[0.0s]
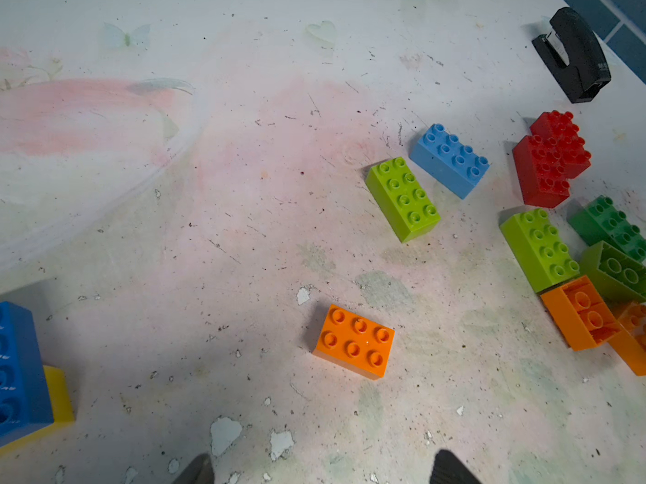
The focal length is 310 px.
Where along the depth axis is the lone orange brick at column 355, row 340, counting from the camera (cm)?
Estimated at 20.2 centimeters.
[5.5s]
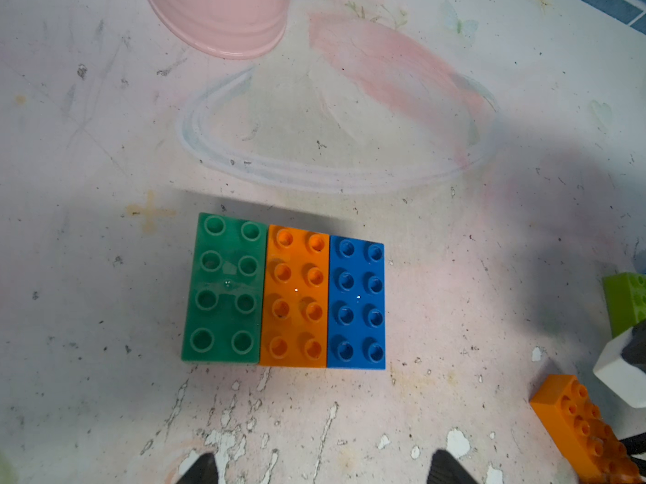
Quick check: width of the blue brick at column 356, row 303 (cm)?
Looks like 3.0 centimeters.
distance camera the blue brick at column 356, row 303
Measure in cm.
Its depth is about 15.9 centimeters.
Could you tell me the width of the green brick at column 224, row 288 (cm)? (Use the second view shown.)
About 3.2 centimeters.
